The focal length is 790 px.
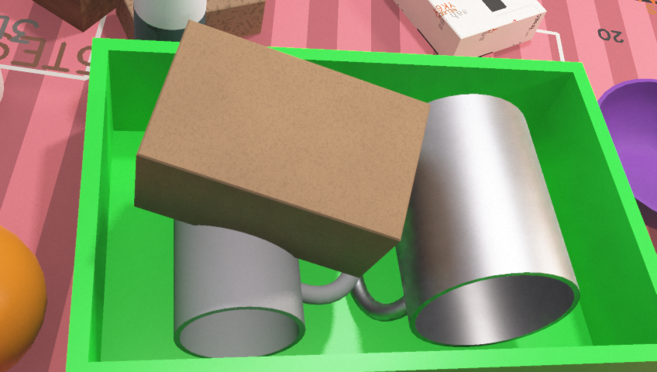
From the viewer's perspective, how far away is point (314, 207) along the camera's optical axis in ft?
1.142

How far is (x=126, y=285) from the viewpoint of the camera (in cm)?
43.8

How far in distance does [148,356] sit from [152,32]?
18.9 cm

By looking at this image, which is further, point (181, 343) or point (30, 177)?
point (30, 177)

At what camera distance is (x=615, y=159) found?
46.1cm

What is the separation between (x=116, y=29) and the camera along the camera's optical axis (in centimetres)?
54.9

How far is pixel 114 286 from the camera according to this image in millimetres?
436

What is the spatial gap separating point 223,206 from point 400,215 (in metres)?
0.082

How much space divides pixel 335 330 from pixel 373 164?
0.125 meters

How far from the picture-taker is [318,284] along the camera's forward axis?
46.0 cm

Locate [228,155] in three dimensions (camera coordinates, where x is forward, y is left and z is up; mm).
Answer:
(347, 44, 13)

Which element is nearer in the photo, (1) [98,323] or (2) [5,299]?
(2) [5,299]

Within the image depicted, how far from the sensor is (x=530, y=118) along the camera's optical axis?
532 mm

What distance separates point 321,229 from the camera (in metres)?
0.363

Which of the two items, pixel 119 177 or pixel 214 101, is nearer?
pixel 214 101

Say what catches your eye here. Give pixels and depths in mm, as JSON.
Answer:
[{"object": "mug", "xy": [478, 233], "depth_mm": 384}, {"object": "box", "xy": [280, 151], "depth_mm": 354}]

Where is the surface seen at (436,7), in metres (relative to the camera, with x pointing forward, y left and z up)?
(0.575, -0.079, 0.130)

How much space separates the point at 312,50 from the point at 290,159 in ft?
0.433
